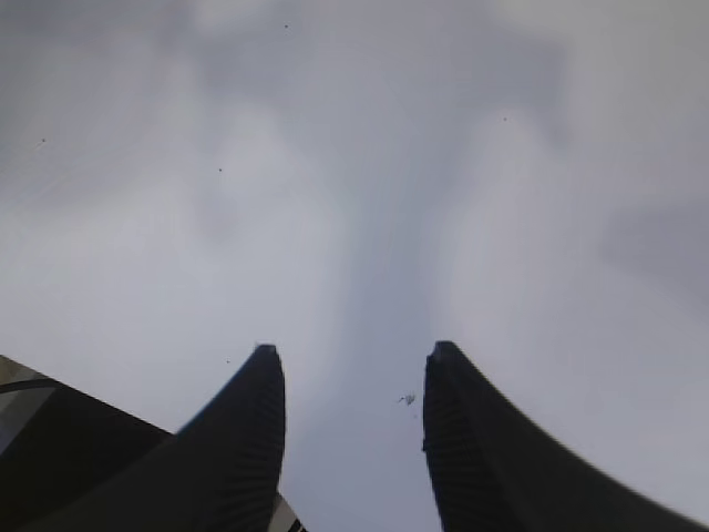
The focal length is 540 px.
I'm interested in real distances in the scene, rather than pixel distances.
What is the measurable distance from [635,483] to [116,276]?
279mm

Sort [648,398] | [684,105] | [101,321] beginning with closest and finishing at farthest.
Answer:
[684,105]
[648,398]
[101,321]

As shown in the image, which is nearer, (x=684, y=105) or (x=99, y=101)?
(x=684, y=105)

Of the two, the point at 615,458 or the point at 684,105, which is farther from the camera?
the point at 615,458

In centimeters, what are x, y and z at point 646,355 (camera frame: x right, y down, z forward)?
(13.6, 5.2, 25.7)

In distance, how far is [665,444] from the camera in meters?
0.263

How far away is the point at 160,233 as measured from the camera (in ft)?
0.901

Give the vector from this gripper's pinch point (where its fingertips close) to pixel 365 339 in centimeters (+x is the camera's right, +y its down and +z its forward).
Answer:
(0.5, 2.2, 15.1)

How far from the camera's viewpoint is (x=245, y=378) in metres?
0.099

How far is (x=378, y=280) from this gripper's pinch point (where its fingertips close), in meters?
0.146

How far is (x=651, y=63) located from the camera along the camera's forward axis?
23.6 cm

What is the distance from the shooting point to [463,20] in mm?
241

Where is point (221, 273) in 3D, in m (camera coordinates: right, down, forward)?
(-0.069, 0.014, 0.275)

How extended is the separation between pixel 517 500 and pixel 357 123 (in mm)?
209

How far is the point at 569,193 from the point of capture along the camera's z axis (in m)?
0.249

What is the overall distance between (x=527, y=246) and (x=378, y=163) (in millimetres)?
80

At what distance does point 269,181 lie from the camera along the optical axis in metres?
0.264

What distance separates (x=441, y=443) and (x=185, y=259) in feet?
0.669

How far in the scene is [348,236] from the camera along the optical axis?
0.866ft

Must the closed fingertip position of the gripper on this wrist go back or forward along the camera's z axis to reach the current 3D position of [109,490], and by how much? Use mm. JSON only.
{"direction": "back", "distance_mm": 53}

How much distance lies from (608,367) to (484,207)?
3.80 inches

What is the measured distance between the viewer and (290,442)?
287 mm

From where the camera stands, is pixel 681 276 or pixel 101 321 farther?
pixel 101 321

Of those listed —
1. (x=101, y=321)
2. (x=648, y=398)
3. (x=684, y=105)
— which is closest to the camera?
(x=684, y=105)

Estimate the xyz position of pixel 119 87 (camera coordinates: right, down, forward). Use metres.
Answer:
(-0.114, -0.076, 0.264)

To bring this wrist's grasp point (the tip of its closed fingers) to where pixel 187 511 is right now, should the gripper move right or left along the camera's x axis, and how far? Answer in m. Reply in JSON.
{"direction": "left", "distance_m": 0.018}

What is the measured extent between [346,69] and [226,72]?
5.7 centimetres
